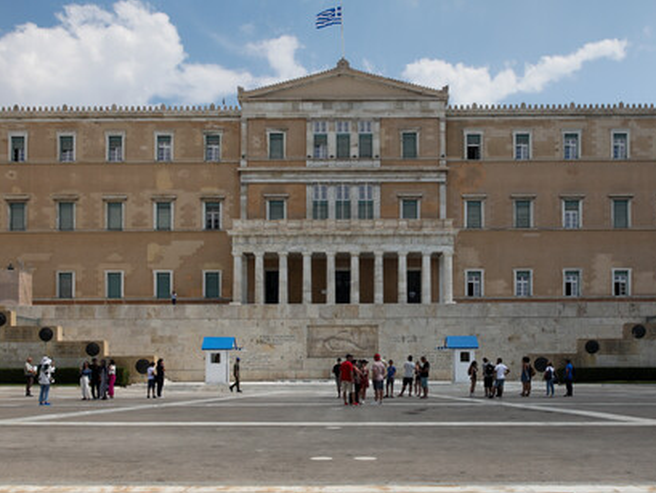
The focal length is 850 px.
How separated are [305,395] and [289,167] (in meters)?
25.0

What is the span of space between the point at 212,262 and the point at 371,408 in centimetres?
3027

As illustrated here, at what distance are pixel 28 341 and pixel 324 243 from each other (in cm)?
1768

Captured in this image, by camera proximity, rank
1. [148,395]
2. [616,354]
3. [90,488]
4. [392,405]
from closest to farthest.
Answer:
[90,488] < [392,405] < [148,395] < [616,354]

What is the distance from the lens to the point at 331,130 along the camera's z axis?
52.6 meters

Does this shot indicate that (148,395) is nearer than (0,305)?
Yes

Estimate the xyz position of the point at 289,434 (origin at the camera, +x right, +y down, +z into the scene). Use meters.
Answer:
(-0.73, 3.56, 16.25)

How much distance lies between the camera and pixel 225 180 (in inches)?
2082

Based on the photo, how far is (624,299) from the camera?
166 feet

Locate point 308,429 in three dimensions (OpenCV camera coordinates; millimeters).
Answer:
(-385, 3674, 17200)

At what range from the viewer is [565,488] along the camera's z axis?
404 inches

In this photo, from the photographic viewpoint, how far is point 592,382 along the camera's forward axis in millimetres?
35444

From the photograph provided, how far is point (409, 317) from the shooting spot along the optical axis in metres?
40.1

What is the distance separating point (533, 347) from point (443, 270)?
10191mm

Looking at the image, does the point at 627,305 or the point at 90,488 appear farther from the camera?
the point at 627,305

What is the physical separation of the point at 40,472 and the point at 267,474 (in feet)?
10.2

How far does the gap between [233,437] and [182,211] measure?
125 ft

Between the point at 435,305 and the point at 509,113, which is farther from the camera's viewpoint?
the point at 509,113

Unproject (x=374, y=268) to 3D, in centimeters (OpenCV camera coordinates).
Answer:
(273, 131, 4988)

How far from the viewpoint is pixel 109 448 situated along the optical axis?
14099 millimetres

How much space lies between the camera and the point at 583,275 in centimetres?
5163

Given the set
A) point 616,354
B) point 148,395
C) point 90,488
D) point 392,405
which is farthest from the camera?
point 616,354

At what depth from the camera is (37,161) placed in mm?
53140
